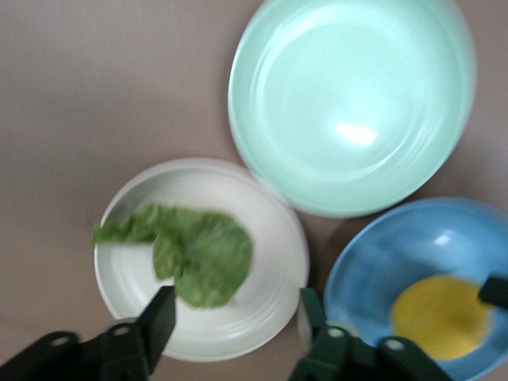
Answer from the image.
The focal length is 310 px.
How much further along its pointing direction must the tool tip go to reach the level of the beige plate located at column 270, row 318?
~13.2 cm.
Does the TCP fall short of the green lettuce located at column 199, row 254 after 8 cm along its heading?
Yes.
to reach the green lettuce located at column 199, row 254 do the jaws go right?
No.
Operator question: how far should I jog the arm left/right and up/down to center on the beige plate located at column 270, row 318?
2.4 cm to the right, 7.2 cm down.
